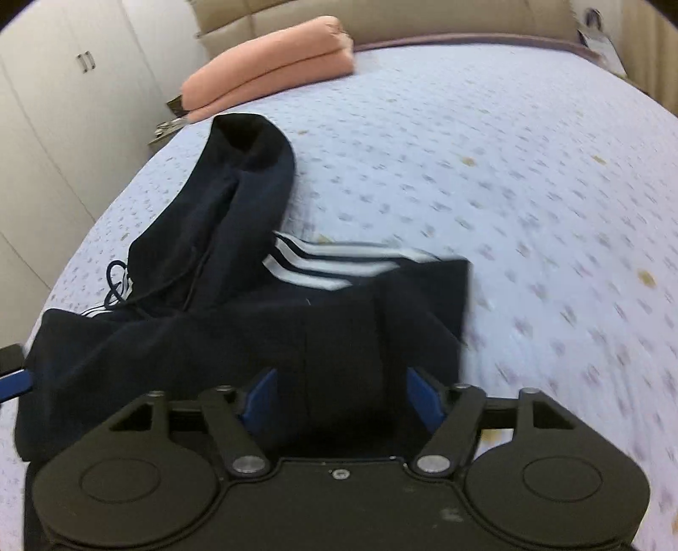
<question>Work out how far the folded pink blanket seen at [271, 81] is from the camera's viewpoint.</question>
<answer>around 83 cm</answer>
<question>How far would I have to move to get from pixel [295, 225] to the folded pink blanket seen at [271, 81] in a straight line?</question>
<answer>around 81 cm</answer>
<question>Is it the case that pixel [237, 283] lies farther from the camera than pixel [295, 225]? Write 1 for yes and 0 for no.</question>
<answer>0</answer>
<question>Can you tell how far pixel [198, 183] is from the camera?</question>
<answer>around 41 cm</answer>
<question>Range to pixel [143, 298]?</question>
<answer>around 29 cm</answer>
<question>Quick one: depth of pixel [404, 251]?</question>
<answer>around 26 cm</answer>
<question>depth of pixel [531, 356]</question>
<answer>around 18 cm</answer>
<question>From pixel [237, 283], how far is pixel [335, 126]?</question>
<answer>around 36 cm</answer>
